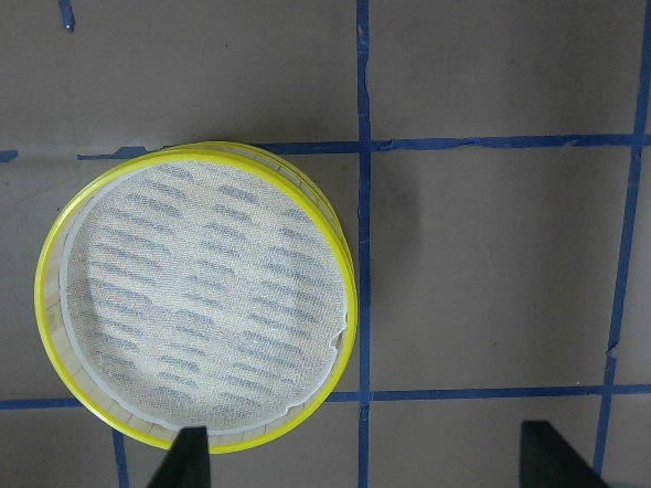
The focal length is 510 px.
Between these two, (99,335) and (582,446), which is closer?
(99,335)

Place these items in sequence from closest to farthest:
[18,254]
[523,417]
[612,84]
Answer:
[612,84]
[18,254]
[523,417]

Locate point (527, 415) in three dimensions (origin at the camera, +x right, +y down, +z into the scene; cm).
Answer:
(19.8, 16.8, 50.1)

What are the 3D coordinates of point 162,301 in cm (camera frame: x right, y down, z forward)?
(-12.2, 4.4, 38.4)

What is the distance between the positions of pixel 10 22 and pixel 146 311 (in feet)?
0.868

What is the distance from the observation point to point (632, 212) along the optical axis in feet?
1.497

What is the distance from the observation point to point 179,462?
0.405ft

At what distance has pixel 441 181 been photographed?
0.449 metres

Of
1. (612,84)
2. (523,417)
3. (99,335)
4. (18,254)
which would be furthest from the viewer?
(523,417)

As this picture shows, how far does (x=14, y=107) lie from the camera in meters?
0.434

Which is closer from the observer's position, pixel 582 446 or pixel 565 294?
pixel 565 294

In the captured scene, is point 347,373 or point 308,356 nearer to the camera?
point 308,356

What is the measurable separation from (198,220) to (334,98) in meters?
0.157

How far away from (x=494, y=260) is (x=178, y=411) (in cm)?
29.9

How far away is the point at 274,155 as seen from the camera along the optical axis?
40.6 centimetres

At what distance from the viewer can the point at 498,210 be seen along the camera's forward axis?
45.5cm

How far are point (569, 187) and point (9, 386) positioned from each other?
0.555 meters

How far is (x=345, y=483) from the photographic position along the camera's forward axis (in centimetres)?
51.8

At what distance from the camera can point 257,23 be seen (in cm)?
41.9

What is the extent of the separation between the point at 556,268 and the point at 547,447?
0.374 metres

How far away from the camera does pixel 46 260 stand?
362mm

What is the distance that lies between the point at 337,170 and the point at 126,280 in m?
0.194

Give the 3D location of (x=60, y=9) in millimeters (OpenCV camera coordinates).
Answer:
(-215, -190, 416)
